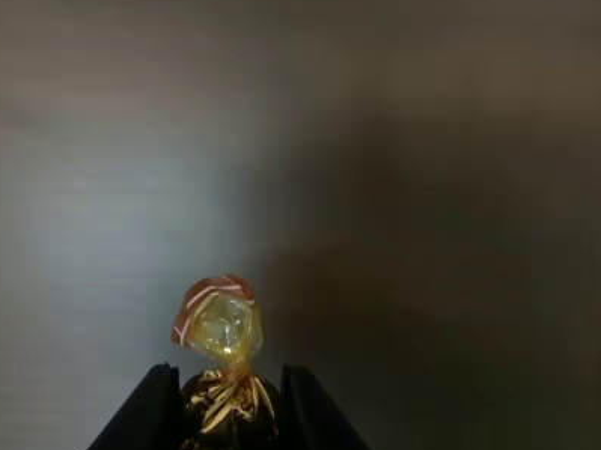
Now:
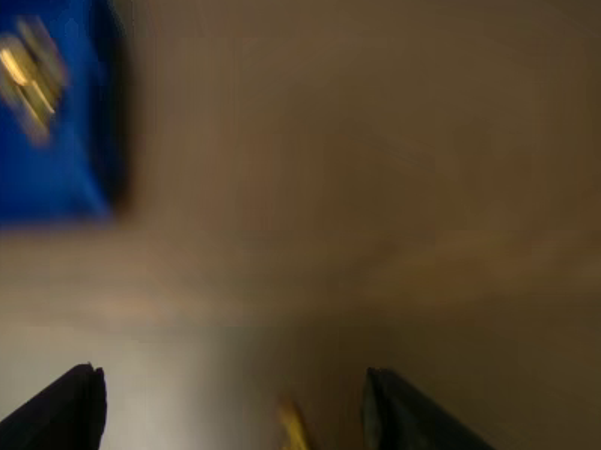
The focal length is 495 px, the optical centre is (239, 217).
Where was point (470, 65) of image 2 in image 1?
out of view
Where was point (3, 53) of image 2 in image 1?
out of view
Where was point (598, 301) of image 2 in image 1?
out of view
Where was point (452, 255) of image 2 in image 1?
out of view
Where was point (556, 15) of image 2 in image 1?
out of view
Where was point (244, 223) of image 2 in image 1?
out of view
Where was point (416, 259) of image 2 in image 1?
out of view
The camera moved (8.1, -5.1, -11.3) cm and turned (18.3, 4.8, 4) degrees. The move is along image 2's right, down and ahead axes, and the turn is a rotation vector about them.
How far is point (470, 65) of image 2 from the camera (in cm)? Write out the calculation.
Same point in image 1: out of view, so can't triangulate
Depth ≈ 33.4 cm
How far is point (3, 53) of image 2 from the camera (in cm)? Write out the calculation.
Same point in image 1: out of view, so can't triangulate
Depth ≈ 31.6 cm
